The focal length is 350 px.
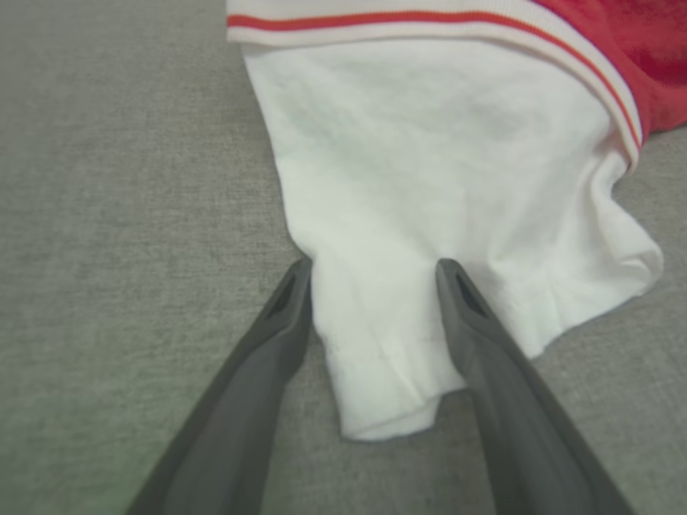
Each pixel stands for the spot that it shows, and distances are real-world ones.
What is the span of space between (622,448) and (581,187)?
75 mm

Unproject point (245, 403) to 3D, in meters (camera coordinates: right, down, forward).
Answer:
(-0.018, 0.027, 0.068)

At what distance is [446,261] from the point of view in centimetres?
9.6

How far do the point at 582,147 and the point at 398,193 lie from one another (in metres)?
0.058

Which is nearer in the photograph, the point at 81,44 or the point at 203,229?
the point at 203,229

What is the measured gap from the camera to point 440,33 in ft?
0.327

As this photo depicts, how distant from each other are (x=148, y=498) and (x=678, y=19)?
0.203m

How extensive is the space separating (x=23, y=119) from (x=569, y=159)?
188 mm

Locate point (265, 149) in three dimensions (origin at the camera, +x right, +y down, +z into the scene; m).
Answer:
(-0.027, -0.038, 0.126)

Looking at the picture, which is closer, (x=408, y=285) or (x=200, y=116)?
(x=408, y=285)

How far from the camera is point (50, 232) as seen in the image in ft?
0.351

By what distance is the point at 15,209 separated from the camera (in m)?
0.111

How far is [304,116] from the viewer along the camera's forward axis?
11.3 centimetres

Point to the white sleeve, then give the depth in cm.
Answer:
[430,164], 10.4 cm

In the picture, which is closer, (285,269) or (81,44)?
(285,269)

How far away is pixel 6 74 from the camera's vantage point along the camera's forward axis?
0.151 meters

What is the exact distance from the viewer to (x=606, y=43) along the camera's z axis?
0.331 ft

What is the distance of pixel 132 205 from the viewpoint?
11.2 centimetres
